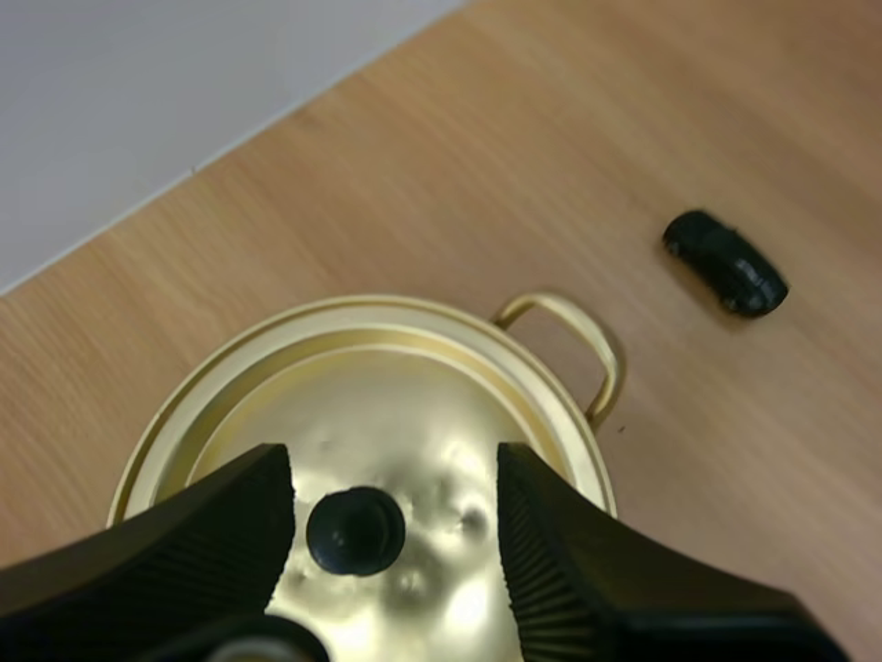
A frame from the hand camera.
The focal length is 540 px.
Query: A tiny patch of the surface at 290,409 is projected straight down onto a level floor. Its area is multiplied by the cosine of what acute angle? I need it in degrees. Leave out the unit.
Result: 6
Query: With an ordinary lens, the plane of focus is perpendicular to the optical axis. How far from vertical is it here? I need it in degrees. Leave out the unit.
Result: 70
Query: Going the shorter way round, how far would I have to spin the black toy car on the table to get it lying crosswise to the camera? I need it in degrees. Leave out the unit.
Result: 54
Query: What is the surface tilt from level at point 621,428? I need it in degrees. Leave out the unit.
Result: 0
